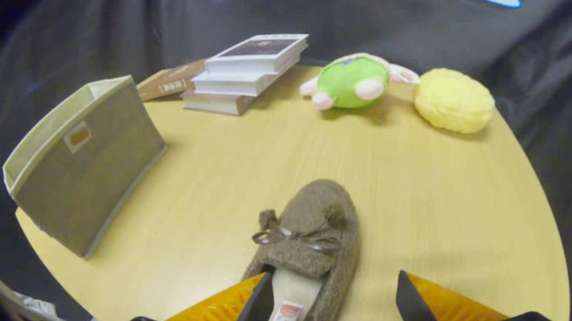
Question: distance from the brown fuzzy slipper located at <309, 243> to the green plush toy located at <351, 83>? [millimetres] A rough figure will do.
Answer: 332

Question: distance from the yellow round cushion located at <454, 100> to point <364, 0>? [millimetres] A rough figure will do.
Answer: 501

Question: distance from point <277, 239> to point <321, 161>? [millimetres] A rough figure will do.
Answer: 204

